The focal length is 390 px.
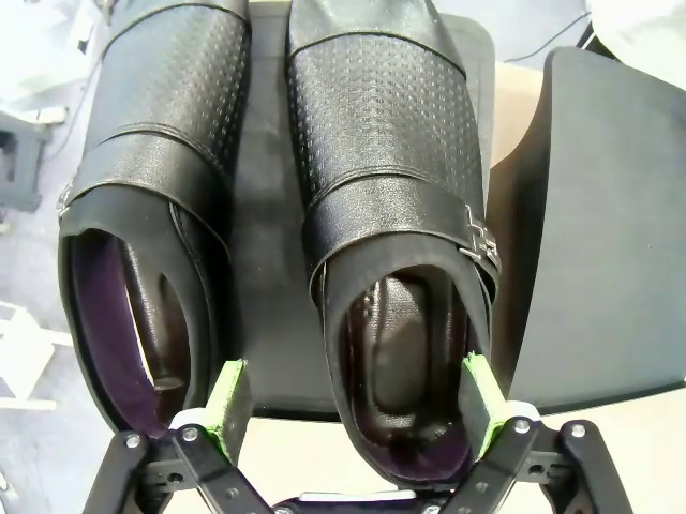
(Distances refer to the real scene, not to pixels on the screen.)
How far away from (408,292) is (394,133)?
0.090 meters

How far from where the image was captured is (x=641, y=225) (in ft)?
0.700

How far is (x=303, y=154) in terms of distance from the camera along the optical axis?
0.149m

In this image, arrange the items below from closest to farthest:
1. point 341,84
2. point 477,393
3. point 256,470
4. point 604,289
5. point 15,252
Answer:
1. point 477,393
2. point 341,84
3. point 604,289
4. point 256,470
5. point 15,252

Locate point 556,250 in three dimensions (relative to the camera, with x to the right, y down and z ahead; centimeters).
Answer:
(13.2, -0.7, 21.5)

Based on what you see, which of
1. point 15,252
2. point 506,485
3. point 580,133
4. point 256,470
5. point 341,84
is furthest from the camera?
point 15,252

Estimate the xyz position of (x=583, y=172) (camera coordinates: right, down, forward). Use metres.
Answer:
(0.149, -0.055, 0.203)

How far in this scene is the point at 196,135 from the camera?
0.452 ft

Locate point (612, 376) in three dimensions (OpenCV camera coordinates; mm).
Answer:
(211, 91, 243)

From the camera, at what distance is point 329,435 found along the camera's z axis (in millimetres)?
300

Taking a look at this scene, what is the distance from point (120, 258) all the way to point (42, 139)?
151.0 cm

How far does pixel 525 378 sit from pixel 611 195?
136 millimetres

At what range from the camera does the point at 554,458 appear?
0.083 meters

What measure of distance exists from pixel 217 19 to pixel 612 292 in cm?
29.1

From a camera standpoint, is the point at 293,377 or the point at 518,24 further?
the point at 518,24

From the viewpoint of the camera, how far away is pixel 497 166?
0.271m

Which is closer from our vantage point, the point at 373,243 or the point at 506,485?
the point at 506,485

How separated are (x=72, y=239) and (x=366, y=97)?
12.7 cm

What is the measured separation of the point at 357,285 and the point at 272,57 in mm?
143

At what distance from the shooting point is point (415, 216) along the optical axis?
12.3 centimetres

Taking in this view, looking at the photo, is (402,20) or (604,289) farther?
(604,289)

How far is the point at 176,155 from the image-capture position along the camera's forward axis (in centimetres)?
12.9

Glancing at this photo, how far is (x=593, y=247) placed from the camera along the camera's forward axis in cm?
21.6
